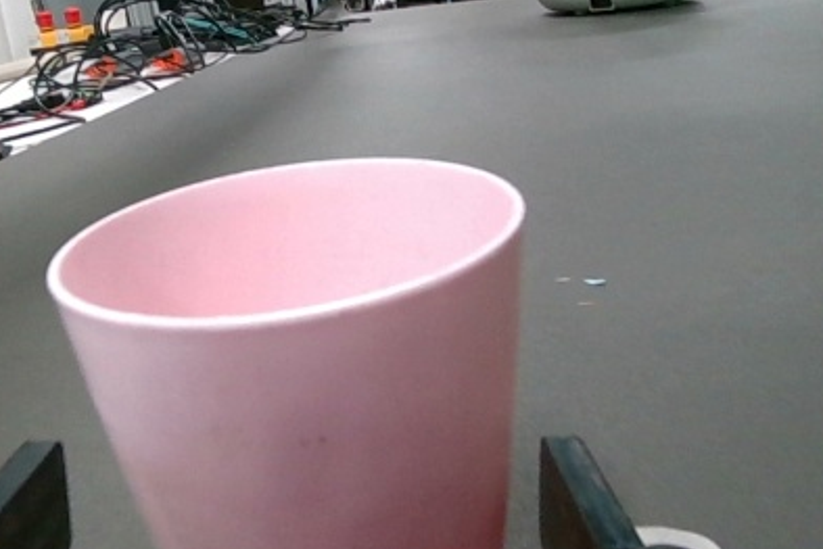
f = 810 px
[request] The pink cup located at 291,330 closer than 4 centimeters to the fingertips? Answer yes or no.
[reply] No
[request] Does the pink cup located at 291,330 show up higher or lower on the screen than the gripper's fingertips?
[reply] Higher
